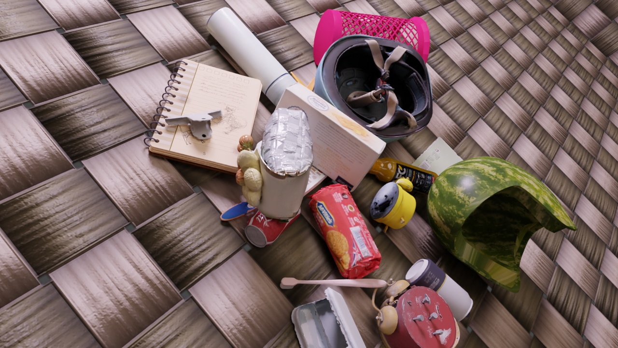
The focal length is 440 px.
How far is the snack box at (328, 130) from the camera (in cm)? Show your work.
Endpoints: (277, 104), (370, 169)
Real size ≈ 21.2 cm
Size in pixels = √((370 - 277)² + (169 - 104)²) = 113 px
Distance from the camera = focal length × real size / size in pixels = 440 × 21.2 / 113 = 82.5 cm
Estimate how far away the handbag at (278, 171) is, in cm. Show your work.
Endpoints: (295, 106), (268, 217)
Real size ≈ 18.3 cm
Size in pixels = √((295 - 268)² + (217 - 106)²) = 114 px
Distance from the camera = focal length × real size / size in pixels = 440 × 18.3 / 114 = 70.6 cm
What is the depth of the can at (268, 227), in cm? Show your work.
Endpoints: (245, 235), (300, 211)
Real size ≈ 9.9 cm
Size in pixels = √((300 - 245)² + (235 - 211)²) = 60 px
Distance from the camera = focal length × real size / size in pixels = 440 × 9.9 / 60 = 72.6 cm
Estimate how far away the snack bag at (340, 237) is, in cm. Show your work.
Endpoints: (323, 187), (366, 276)
Real size ≈ 17.2 cm
Size in pixels = √((366 - 323)² + (276 - 187)²) = 99 px
Distance from the camera = focal length × real size / size in pixels = 440 × 17.2 / 99 = 76.4 cm
